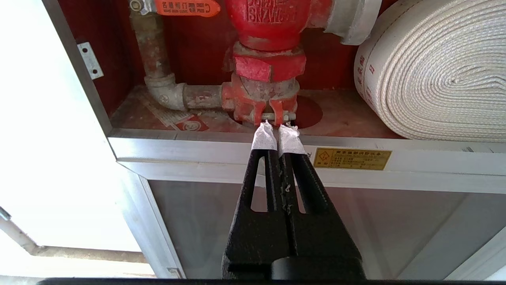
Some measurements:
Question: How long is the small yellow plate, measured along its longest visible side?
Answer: Maybe 9.1 cm.

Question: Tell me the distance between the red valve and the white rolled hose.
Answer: Just about 19.3 cm.

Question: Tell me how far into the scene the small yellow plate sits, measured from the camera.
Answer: Maybe 32.3 cm.

